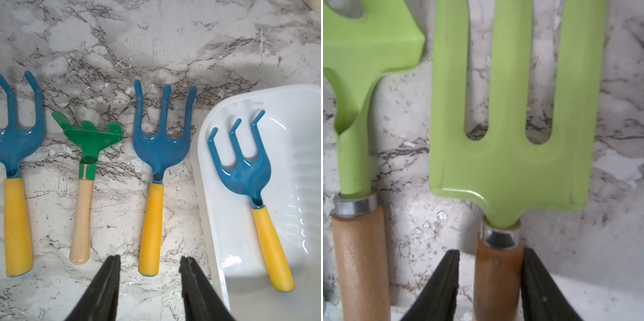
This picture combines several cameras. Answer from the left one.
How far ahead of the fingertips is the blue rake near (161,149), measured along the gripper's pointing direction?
14.5 cm

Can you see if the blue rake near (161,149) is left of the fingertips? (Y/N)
N

